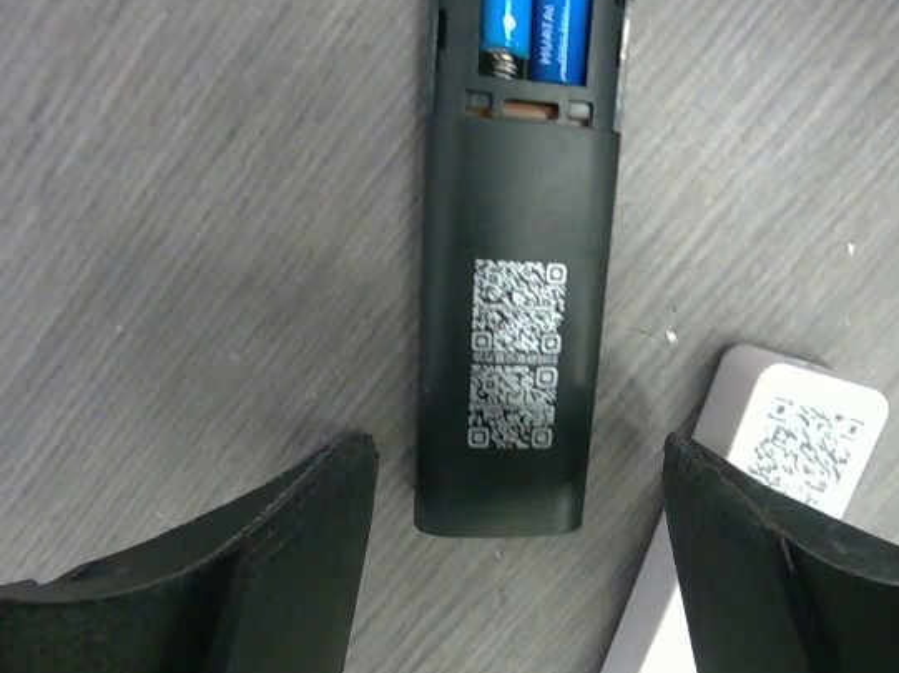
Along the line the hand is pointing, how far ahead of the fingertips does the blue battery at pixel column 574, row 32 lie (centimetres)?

About 4.6 centimetres.

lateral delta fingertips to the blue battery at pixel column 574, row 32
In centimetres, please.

Right: 1.1 centimetres.

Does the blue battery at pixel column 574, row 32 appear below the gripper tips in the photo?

No.

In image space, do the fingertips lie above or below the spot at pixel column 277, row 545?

Above.

